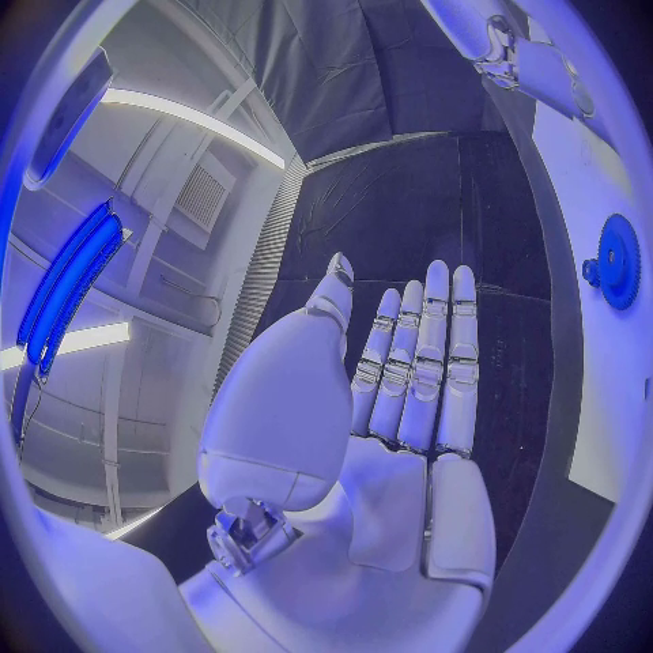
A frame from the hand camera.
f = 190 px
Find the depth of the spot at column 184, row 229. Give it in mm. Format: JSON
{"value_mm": 1628}

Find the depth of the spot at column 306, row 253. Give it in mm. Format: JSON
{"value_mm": 1085}

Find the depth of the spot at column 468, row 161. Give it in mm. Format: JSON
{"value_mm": 622}

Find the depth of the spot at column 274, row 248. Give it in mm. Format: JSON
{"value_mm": 1344}

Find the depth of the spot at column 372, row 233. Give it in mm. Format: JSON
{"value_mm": 845}

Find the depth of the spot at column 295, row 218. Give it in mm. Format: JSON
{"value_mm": 1248}

